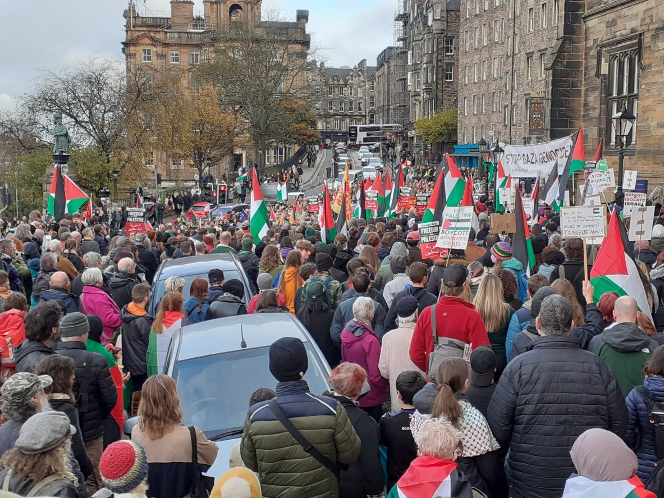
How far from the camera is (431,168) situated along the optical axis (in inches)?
2540

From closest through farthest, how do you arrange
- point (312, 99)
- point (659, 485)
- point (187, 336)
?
1. point (659, 485)
2. point (187, 336)
3. point (312, 99)

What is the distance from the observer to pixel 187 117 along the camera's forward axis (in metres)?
53.8

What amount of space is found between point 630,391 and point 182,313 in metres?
4.37

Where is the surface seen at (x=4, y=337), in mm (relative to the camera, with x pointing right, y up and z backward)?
(-2599, -701, -6730)

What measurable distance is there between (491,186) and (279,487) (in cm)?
4255

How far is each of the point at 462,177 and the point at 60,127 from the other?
1661 cm

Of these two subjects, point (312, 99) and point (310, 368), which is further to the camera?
point (312, 99)

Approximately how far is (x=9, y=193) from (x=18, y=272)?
117ft

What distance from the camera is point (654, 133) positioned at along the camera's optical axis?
2218 centimetres

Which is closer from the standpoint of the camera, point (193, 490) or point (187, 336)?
point (193, 490)

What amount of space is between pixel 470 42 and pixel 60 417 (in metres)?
74.8

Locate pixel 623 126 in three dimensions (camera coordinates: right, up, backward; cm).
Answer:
(597, 251, -1675)

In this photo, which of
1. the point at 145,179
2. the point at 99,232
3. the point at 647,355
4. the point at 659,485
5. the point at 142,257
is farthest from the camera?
the point at 145,179

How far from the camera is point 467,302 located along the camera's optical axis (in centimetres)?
671

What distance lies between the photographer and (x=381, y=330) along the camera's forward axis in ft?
26.3

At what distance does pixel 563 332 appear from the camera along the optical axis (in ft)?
16.2

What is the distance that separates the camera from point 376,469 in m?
4.77

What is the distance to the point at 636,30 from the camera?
2291cm

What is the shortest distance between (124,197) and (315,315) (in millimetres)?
41805

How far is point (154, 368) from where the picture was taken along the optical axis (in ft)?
26.1

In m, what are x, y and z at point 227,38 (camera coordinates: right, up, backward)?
(-8.31, 16.81, -66.72)
